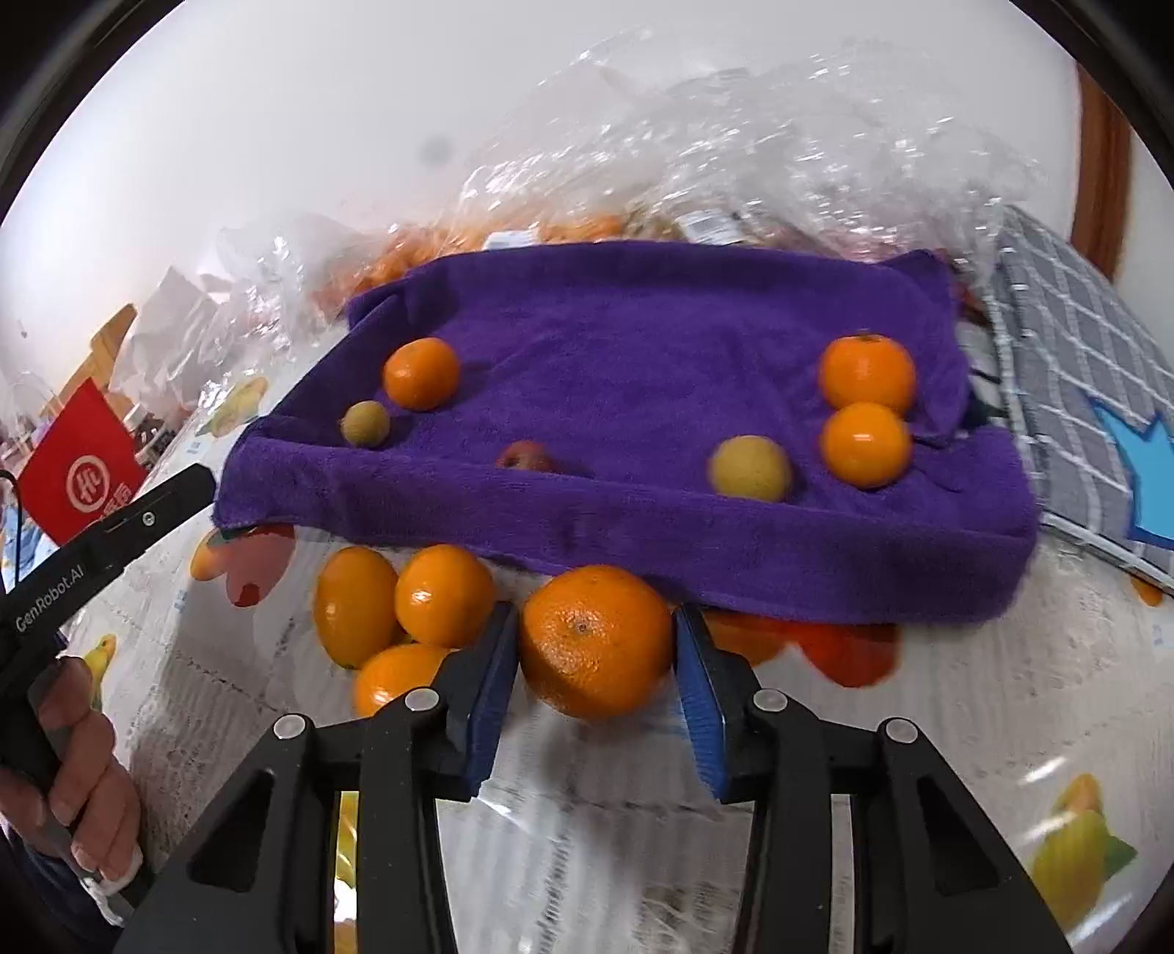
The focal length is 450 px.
* **the orange near (596, 630)_width (m):** 0.036
* **the purple towel camera depth (m):** 0.223
